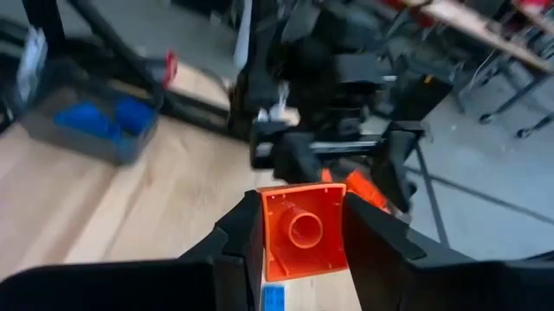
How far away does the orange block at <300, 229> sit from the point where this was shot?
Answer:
around 0.102 metres
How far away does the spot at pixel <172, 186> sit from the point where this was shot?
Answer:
around 0.503 metres
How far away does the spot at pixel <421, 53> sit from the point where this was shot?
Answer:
around 3.420 metres
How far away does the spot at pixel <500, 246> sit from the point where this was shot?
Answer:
around 2.094 metres
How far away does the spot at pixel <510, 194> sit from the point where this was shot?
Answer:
around 2.541 metres
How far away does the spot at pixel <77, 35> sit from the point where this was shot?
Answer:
around 0.587 metres
